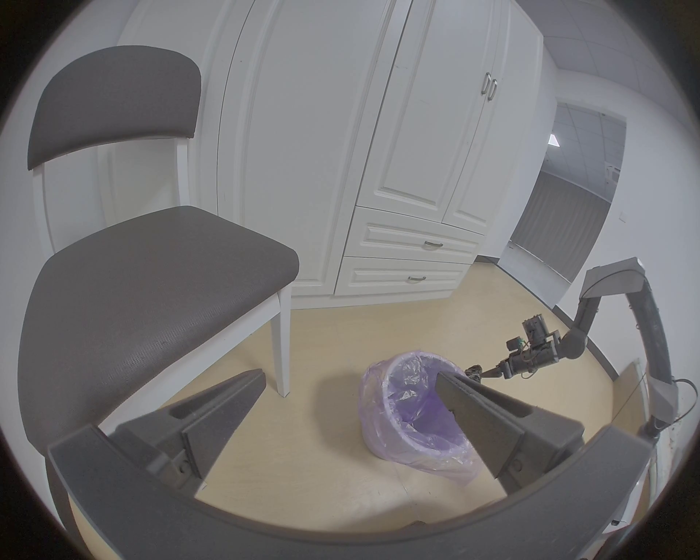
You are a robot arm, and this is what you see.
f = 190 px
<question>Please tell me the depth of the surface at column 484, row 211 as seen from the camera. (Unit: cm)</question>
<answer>approximately 76.4 cm</answer>
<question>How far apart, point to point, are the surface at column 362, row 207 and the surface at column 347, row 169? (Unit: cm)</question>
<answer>approximately 12.9 cm</answer>
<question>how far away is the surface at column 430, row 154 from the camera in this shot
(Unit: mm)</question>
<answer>approximately 529 mm</answer>
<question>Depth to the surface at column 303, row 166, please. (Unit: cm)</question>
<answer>approximately 44.9 cm</answer>
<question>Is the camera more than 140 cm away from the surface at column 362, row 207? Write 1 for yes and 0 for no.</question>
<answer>0</answer>
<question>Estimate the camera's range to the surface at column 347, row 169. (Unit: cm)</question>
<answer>approximately 49.1 cm</answer>
